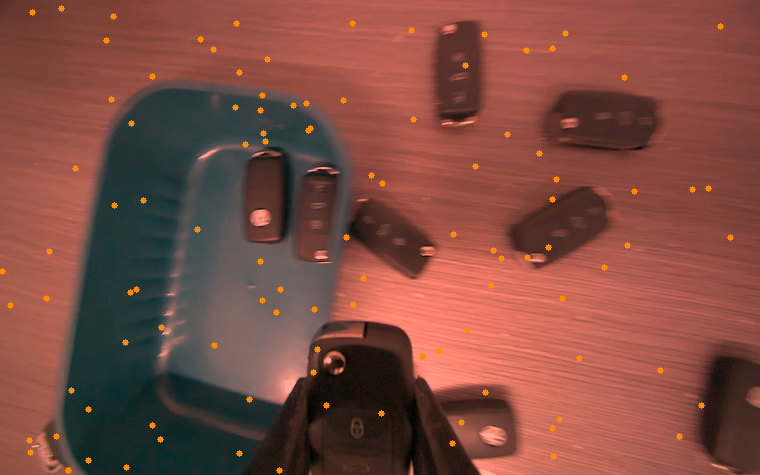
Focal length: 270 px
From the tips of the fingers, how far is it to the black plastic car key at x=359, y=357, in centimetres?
2.6
